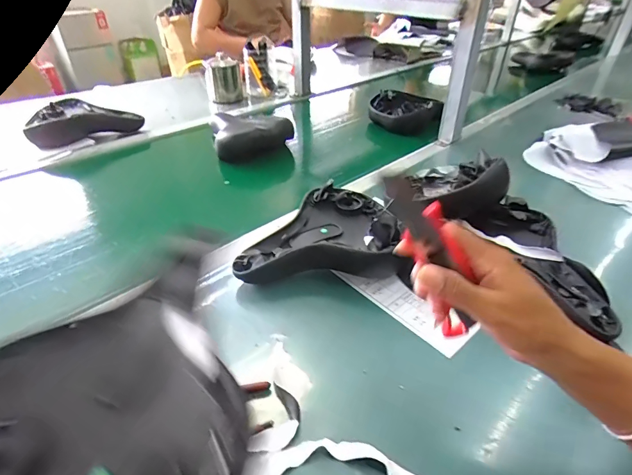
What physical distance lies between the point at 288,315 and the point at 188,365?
10.29 inches

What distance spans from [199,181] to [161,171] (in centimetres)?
10.5

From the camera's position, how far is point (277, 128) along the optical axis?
2.758 ft

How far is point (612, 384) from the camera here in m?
0.263

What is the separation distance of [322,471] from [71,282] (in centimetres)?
42.7

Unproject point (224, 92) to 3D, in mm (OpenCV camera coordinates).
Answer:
(-293, -466, 1214)

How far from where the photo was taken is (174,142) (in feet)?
3.306

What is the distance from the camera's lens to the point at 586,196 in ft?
2.444

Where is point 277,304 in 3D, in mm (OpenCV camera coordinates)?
(-51, 89, 501)

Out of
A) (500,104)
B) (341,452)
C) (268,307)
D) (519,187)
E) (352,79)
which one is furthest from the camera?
(352,79)

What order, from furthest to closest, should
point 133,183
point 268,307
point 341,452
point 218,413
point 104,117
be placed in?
1. point 133,183
2. point 104,117
3. point 268,307
4. point 341,452
5. point 218,413

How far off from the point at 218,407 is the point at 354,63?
1.940 m

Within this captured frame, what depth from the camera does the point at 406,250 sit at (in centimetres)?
28.9

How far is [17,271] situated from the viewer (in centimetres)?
54.4

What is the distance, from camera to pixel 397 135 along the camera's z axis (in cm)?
101.6

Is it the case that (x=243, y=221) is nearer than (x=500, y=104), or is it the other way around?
(x=243, y=221)

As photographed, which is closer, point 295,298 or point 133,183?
point 295,298

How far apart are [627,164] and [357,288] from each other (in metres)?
0.684

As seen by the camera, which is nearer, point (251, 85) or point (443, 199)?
point (443, 199)

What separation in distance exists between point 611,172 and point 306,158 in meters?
0.891

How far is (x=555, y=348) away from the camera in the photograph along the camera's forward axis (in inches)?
10.20

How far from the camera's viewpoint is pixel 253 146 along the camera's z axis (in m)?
0.815

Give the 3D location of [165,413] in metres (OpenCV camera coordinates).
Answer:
(-0.093, 0.108, 0.233)
